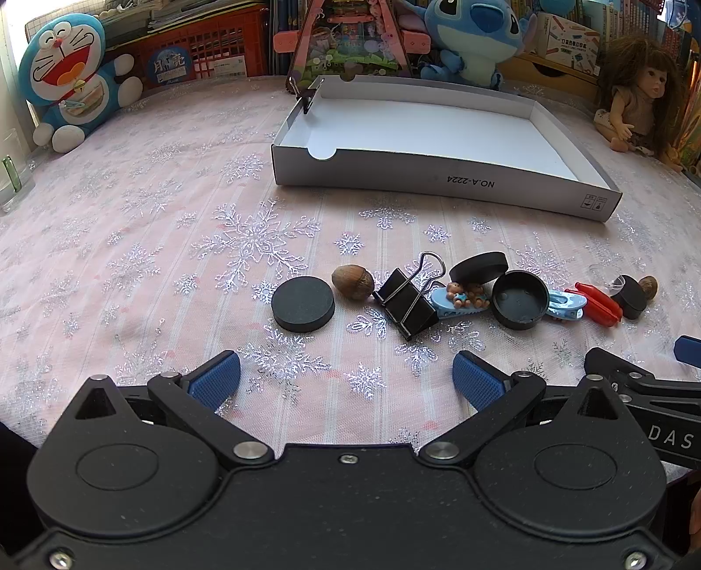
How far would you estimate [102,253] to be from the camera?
0.201m

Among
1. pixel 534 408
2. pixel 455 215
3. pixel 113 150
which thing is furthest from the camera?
pixel 113 150

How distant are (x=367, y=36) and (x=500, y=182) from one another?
1.024ft

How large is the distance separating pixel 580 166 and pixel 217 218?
35.5 centimetres

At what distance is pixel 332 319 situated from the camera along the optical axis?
0.561 feet

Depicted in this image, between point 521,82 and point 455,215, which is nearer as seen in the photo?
point 455,215

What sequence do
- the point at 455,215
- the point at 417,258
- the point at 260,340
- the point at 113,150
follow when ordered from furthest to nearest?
the point at 113,150 > the point at 455,215 > the point at 417,258 > the point at 260,340

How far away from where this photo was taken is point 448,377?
0.149m

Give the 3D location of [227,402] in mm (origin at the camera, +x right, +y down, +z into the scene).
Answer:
(-57, 60, 139)

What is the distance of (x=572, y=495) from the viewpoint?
39mm

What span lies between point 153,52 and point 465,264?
0.641 metres

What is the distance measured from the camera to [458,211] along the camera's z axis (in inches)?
9.04

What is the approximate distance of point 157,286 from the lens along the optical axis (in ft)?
0.596

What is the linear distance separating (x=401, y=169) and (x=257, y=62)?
1.354 ft

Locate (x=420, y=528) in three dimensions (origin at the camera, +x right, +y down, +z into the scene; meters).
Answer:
(0.012, 0.041, 0.040)

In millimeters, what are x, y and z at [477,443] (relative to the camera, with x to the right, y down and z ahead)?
(28, 36, 60)

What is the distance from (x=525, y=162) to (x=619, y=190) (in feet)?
0.354

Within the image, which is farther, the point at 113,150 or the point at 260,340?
the point at 113,150

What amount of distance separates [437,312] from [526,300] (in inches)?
2.13

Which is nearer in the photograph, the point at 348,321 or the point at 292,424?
the point at 292,424

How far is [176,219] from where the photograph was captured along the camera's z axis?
224 millimetres

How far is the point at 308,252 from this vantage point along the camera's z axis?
0.668ft

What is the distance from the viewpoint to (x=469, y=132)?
0.326 meters
